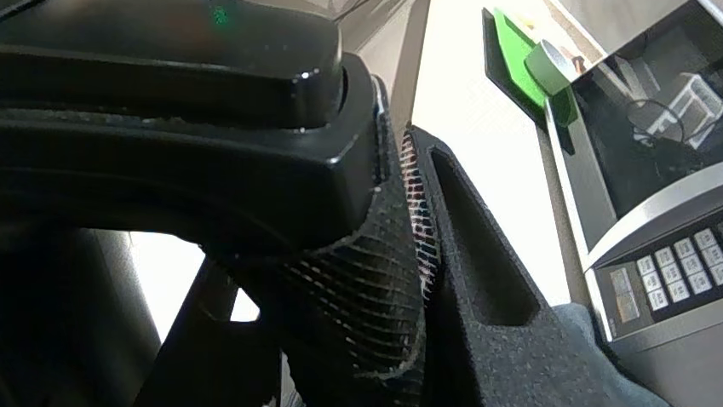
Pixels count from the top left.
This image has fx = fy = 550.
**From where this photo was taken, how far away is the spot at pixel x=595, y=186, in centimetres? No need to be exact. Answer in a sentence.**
Measured from the camera, the spot at pixel x=595, y=186 is 73 centimetres away.

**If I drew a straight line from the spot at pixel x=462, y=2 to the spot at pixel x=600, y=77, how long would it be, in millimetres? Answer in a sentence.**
Taking depth into account, the spot at pixel x=462, y=2 and the spot at pixel x=600, y=77 are 294 millimetres apart.

